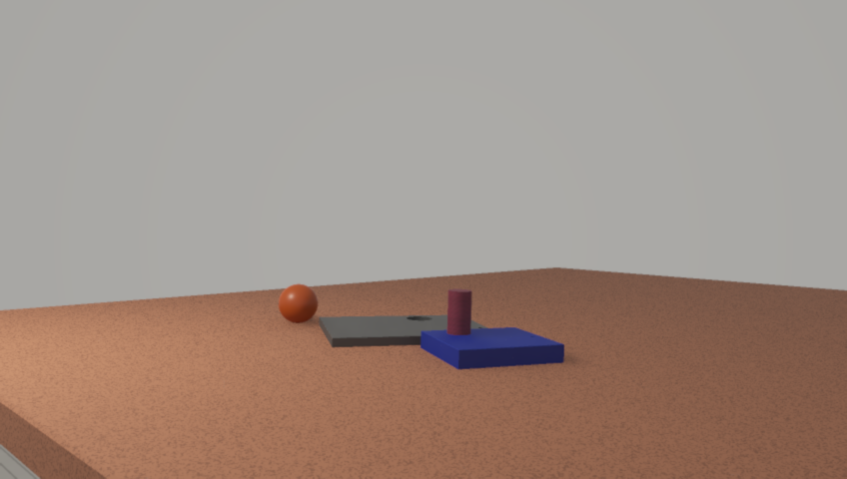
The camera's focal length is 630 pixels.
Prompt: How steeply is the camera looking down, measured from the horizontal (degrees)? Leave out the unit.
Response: 2

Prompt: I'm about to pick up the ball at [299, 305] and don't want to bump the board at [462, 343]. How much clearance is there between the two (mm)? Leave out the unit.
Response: 158

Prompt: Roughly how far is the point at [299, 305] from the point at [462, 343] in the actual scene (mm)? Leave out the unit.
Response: 224

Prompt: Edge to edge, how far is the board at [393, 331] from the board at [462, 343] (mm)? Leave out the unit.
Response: 4

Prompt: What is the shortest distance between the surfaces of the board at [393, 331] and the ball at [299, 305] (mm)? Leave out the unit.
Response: 8

